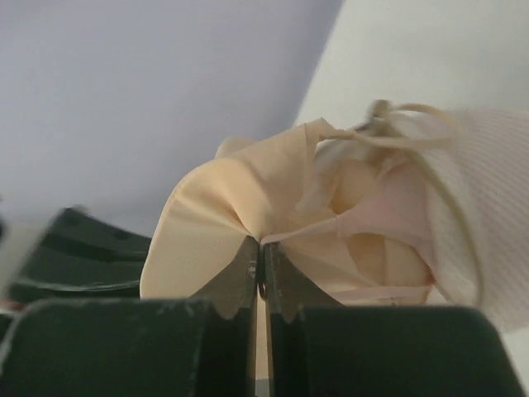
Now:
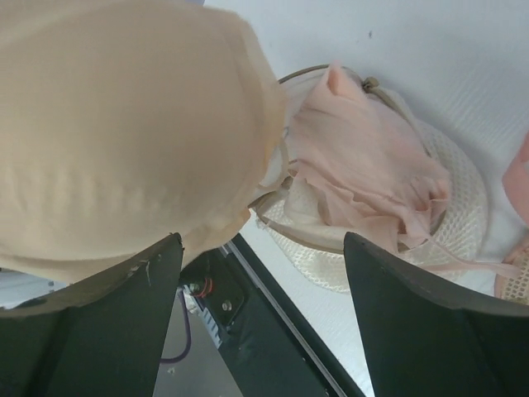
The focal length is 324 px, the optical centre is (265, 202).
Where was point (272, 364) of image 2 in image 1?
out of view
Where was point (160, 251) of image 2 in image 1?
on the gripper
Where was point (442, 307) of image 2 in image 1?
on the gripper
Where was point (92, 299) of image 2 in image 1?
on the gripper
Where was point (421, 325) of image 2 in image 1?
on the gripper
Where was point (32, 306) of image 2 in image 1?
on the gripper
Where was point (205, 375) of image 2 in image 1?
out of view
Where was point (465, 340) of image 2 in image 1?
on the gripper
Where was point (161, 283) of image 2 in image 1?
on the gripper
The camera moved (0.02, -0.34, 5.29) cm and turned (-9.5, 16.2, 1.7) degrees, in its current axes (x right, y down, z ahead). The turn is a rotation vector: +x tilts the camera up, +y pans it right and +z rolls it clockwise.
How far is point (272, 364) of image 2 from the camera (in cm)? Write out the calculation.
Match in image 1: out of view, so can't triangulate
Depth by eye ≈ 38.9 cm
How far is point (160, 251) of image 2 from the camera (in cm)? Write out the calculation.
Match in image 1: it moves with the camera, so can't triangulate
Depth by eye ≈ 12.0 cm
